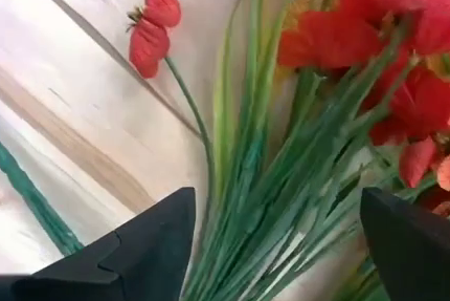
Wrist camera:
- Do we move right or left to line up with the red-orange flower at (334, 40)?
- right
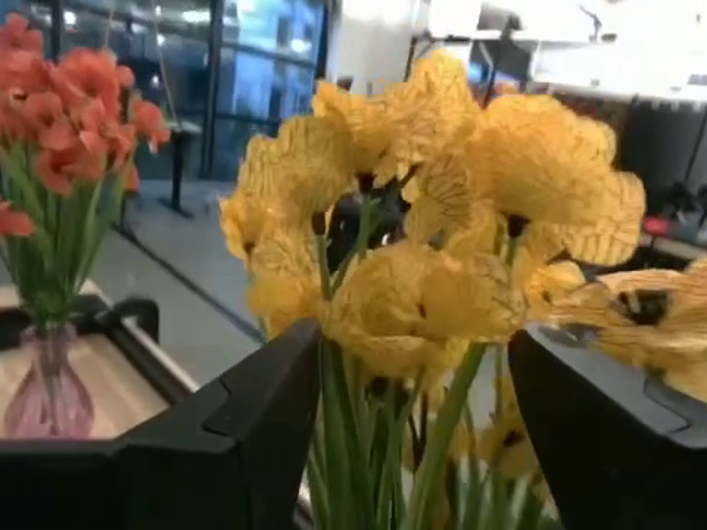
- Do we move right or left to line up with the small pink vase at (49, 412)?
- left
